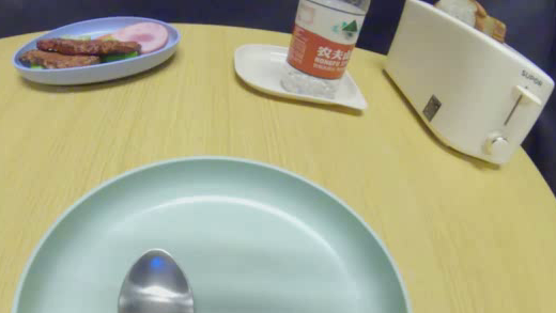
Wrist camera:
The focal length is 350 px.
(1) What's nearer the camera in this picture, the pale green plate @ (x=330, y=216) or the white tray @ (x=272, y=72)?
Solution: pale green plate
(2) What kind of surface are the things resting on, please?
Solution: A light wood-look tabletop.
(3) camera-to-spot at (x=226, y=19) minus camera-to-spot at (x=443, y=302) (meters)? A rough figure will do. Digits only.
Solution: 0.43
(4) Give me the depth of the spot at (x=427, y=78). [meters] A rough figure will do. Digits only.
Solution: 0.38
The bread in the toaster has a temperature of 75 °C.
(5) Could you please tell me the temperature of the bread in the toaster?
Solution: The bread in the toaster is at 75 °C.
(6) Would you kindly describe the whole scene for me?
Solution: A pale green plate with a metal spoon on it sits in the foreground of a light wood-look table. Behind it are an oval plate of food with browned pieces and a pink slice, a clear bottle with a red label on a white dish, and a white toaster holding bread. The background is dark.
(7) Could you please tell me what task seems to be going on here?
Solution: It looks like a robot or gripper is working at a table set with food and tableware, though the exact task isn't clear.
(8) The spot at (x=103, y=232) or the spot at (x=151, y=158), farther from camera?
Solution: spot at (x=151, y=158)
